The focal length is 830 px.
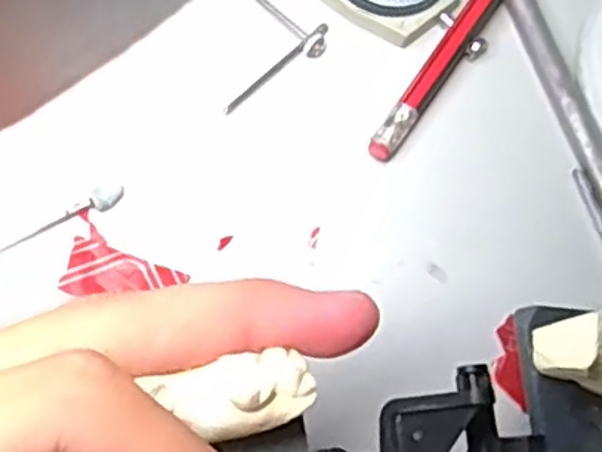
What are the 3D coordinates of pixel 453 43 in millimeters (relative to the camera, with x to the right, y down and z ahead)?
(46, -55, 253)

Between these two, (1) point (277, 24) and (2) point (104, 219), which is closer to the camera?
(2) point (104, 219)

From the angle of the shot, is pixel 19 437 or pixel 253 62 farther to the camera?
pixel 253 62

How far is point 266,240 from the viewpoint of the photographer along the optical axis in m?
0.237

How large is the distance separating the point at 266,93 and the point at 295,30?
2.3 centimetres

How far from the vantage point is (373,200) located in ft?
0.803

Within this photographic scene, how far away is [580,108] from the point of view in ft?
0.837

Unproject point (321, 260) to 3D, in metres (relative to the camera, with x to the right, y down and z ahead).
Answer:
(0.006, 0.010, 0.237)

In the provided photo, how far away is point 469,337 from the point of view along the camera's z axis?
0.765 feet

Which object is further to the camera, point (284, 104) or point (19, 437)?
point (284, 104)

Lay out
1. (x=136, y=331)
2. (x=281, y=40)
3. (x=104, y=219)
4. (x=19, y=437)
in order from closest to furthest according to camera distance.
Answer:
(x=19, y=437) → (x=136, y=331) → (x=104, y=219) → (x=281, y=40)

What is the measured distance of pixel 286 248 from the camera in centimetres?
23.7

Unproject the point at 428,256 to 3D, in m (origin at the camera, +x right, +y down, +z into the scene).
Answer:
(0.036, 0.009, 0.242)

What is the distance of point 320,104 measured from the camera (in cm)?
25.3

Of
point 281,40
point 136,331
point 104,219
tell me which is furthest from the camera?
point 281,40

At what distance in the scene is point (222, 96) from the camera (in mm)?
247

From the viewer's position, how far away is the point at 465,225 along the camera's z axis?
0.246 meters

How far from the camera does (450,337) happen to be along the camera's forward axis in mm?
232

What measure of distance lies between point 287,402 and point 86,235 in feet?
0.316

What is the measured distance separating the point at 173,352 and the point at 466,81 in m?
0.147

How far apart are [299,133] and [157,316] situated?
0.109 meters

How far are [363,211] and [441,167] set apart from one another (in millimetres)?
28
